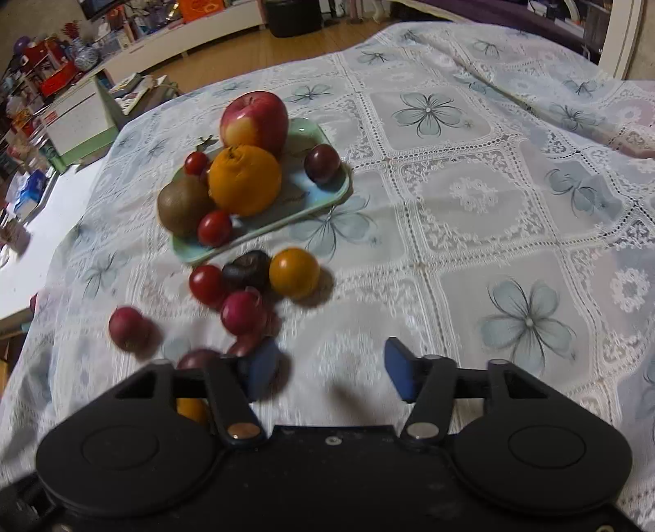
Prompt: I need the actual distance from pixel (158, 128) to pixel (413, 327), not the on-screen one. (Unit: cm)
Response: 57.2

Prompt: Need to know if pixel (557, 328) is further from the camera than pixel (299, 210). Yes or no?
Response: no

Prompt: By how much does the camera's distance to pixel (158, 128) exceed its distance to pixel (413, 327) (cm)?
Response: 26.6

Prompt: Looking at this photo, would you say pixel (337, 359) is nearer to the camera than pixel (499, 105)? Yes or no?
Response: yes

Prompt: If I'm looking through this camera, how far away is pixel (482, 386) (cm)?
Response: 7.6

